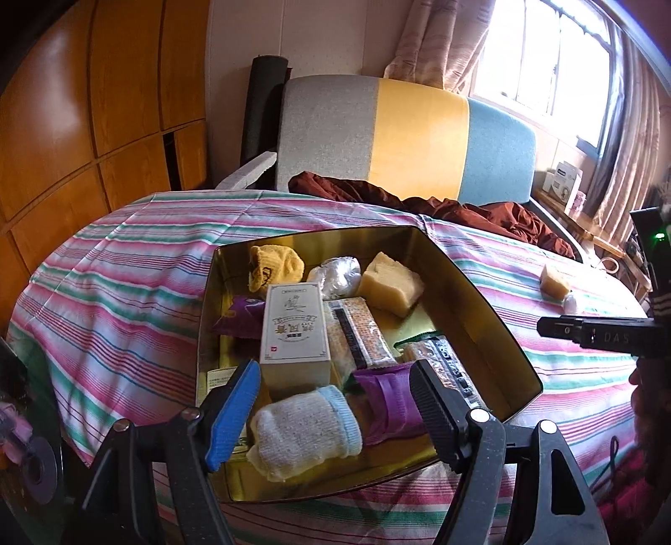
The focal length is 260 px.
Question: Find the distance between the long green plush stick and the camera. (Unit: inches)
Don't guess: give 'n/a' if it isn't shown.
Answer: n/a

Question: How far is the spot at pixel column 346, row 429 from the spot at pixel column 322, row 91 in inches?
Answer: Around 43.1 inches.

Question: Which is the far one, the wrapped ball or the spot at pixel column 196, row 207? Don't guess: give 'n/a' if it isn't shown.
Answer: The spot at pixel column 196, row 207.

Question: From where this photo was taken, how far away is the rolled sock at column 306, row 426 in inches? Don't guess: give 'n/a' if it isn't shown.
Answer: Around 5.9 inches.

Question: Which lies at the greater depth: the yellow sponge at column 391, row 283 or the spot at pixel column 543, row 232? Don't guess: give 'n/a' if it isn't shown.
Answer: The spot at pixel column 543, row 232.

